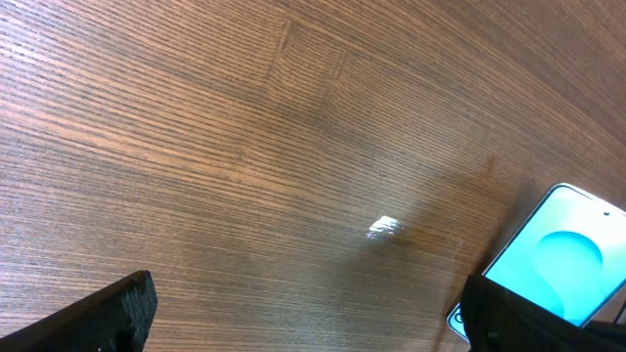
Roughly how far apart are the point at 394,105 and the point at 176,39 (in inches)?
5.22

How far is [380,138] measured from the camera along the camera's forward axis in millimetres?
208

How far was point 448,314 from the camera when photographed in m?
0.272

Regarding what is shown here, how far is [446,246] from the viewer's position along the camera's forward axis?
0.830ft

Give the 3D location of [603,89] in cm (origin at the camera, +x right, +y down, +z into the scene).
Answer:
(26.0, -7.8, 28.1)

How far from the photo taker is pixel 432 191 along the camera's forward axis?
0.771 ft

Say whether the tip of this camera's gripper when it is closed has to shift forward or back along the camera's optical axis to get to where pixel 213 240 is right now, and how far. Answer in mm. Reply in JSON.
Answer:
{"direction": "forward", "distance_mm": 88}

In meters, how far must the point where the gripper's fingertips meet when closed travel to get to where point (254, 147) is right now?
0.104

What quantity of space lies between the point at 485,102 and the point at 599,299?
165 millimetres

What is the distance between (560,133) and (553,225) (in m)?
0.090

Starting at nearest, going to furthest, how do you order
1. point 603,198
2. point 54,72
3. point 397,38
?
1. point 54,72
2. point 397,38
3. point 603,198

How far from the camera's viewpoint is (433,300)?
0.859ft

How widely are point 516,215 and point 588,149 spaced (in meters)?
0.100

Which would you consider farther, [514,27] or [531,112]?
[531,112]

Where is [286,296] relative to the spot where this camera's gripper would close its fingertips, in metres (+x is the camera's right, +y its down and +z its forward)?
(-0.017, 0.046, 0.114)

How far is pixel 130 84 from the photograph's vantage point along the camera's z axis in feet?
0.497

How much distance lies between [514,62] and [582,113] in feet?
0.334

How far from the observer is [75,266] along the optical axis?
160 millimetres

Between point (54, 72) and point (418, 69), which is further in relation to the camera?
point (418, 69)

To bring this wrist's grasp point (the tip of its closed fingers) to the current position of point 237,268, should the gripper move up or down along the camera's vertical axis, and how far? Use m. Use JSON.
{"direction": "down", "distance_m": 0.022}

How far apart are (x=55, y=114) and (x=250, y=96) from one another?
3.56 inches

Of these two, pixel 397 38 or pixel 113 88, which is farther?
pixel 397 38

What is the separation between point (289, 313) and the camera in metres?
0.213

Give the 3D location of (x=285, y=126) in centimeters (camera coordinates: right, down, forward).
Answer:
(-1.7, -2.9, 18.4)

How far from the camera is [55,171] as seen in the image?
0.487 feet

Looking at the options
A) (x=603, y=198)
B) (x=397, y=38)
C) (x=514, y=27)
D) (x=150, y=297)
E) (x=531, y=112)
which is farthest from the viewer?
(x=603, y=198)

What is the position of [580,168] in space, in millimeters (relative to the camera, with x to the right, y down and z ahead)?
(251, -8, 295)
